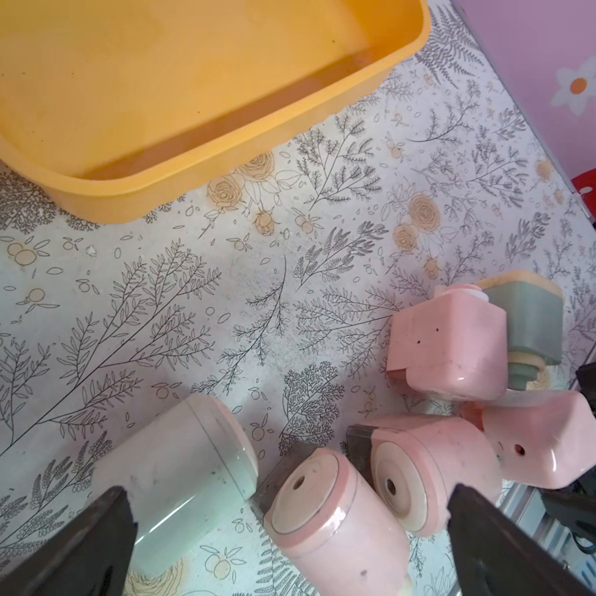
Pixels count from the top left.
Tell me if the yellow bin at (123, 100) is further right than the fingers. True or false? false
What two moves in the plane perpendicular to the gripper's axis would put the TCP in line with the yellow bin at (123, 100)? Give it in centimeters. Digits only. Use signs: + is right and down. (-12.7, -10.4)
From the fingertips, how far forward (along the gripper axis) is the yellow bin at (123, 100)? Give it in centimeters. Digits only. 22.1
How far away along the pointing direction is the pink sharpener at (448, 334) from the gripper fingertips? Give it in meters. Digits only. 0.129
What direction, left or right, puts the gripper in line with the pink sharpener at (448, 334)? right
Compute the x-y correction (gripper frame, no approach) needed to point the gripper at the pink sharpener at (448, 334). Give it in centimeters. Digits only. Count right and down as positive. (10.1, 2.9)
